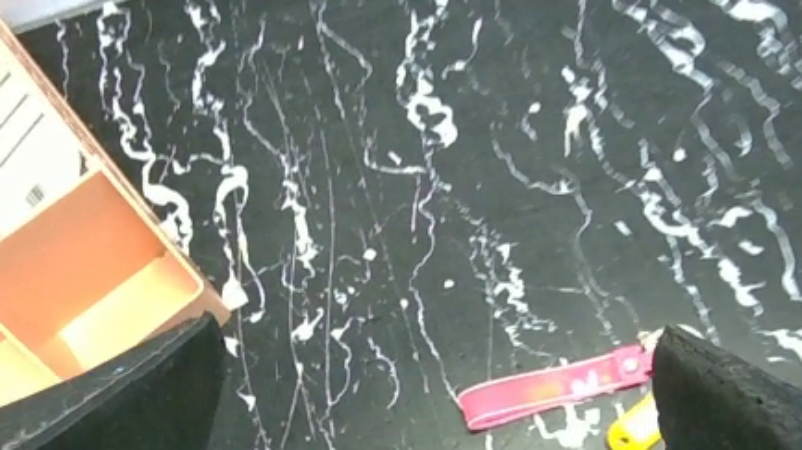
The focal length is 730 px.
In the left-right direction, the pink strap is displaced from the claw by 1 inch right.
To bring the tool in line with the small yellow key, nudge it right.
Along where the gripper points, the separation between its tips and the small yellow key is 3 inches.
